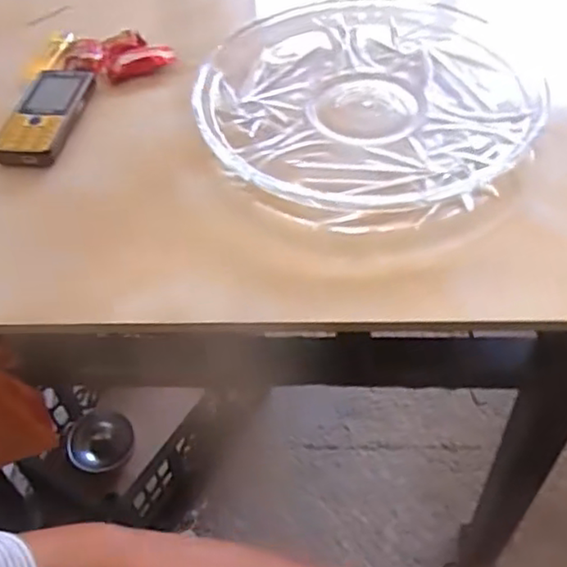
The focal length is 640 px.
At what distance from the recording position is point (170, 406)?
1.105 m

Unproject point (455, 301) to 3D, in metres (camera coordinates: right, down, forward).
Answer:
(0.115, 0.012, 0.431)

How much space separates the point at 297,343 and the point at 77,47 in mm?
364

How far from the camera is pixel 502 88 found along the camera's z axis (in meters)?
0.560

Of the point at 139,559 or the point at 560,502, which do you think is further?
the point at 560,502

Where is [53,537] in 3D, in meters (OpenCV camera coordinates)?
(-0.130, 0.144, 0.354)

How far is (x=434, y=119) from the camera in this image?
0.556 meters

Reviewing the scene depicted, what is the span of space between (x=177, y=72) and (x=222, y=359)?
0.281 m

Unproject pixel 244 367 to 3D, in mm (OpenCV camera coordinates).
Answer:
(-38, 81, 613)

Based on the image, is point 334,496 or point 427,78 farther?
point 334,496

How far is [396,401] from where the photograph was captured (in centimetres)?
116.1

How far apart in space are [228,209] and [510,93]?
265 mm

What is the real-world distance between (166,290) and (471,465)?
806 millimetres

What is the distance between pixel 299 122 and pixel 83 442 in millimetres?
733

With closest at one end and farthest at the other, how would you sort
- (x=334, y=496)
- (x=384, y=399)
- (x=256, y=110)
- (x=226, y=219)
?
(x=226, y=219), (x=256, y=110), (x=334, y=496), (x=384, y=399)

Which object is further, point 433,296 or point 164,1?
point 164,1

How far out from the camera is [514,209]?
0.499m

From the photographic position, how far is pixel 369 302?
43.6 centimetres

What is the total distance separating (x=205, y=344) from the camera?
0.601 meters

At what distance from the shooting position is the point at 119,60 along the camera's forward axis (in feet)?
2.081

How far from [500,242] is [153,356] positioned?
1.072 ft

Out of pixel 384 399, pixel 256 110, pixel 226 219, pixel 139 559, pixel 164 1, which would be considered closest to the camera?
pixel 139 559

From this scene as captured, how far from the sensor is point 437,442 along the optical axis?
111.1cm
